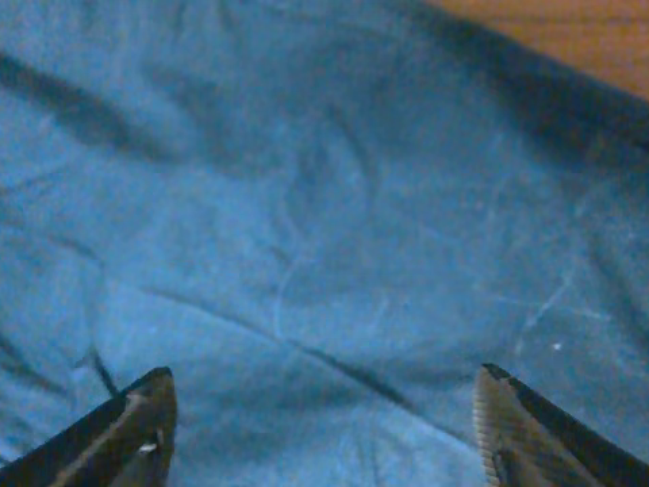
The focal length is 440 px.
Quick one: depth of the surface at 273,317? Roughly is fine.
0.19 m
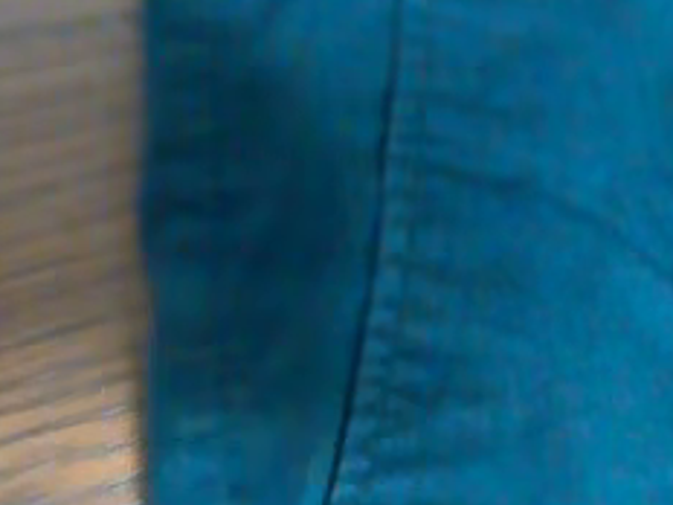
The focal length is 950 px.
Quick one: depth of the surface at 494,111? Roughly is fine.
0.19 m
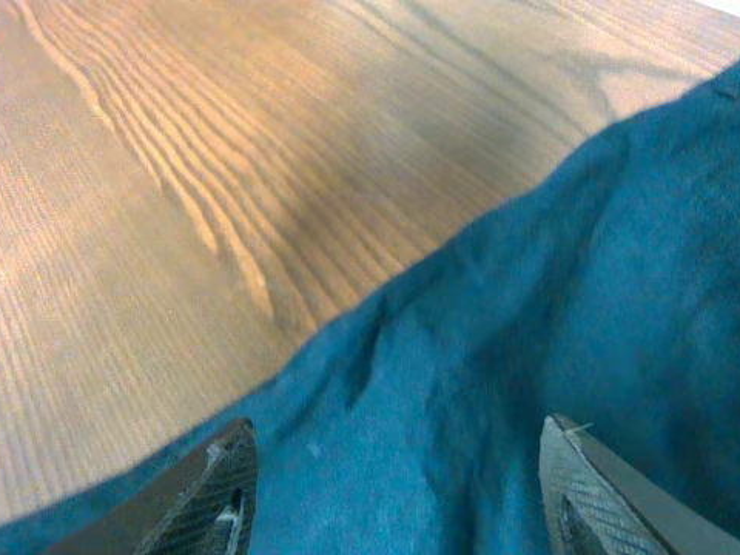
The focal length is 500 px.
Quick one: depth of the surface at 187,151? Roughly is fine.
0.35 m
